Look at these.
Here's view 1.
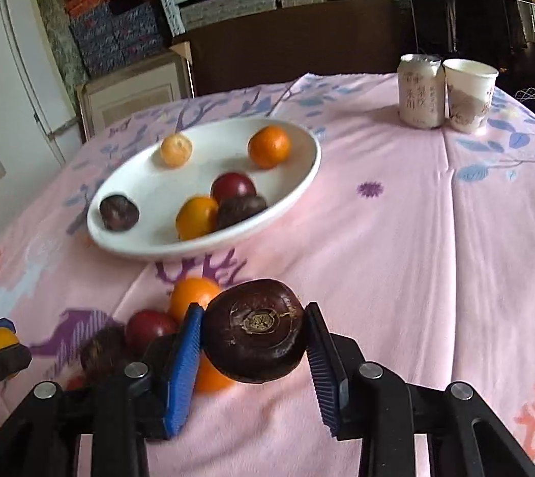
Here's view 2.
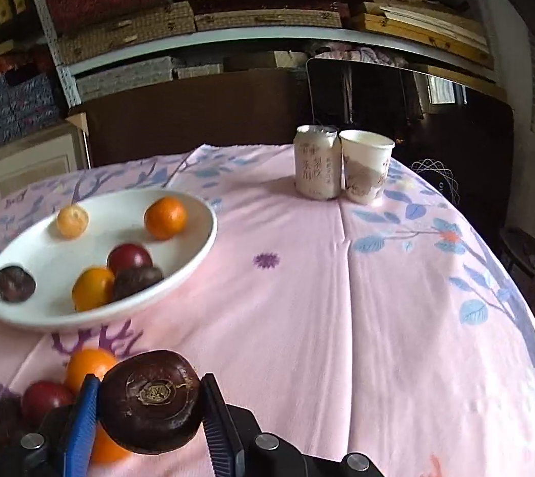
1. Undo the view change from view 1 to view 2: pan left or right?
Left.
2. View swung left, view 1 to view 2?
No.
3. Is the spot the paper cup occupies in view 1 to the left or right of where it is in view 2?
Right.
